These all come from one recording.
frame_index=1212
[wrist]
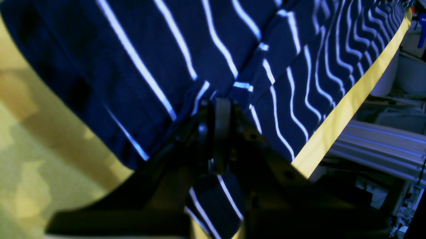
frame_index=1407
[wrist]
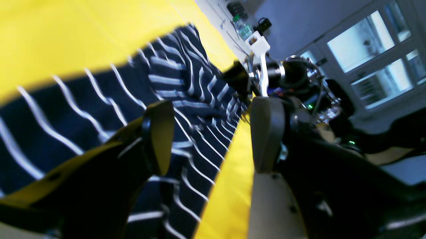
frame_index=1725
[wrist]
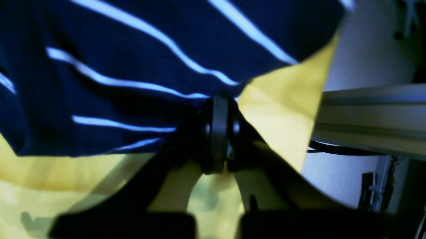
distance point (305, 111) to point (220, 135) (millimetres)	97
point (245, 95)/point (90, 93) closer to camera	point (90, 93)
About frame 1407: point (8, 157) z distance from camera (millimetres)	126
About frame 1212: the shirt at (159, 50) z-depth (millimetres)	110
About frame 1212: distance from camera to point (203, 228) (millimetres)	157
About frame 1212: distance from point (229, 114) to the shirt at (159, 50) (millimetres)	58
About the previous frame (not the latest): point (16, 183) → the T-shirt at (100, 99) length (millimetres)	98
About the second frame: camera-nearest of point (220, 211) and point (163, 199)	point (163, 199)
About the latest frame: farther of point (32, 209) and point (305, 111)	point (305, 111)
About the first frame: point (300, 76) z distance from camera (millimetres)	195
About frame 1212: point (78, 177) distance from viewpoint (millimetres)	98
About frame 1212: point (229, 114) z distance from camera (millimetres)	102
